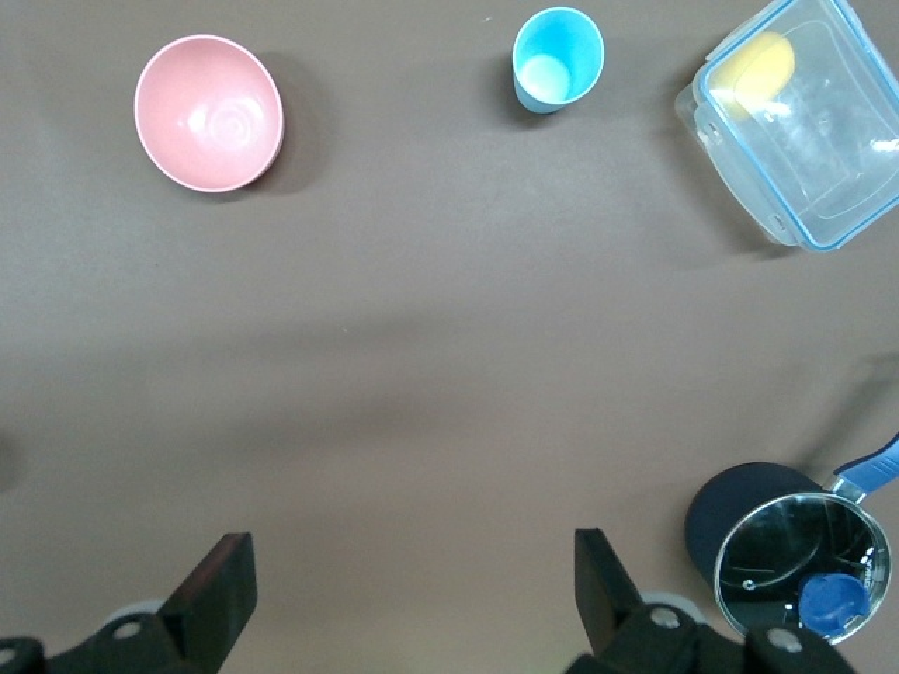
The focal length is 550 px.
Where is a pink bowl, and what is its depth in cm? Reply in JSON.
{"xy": [207, 101], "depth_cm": 51.7}
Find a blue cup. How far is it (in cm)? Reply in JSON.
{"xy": [559, 49], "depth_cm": 50.0}
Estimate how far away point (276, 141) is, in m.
0.496
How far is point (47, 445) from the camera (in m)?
0.599
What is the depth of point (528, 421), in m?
0.588
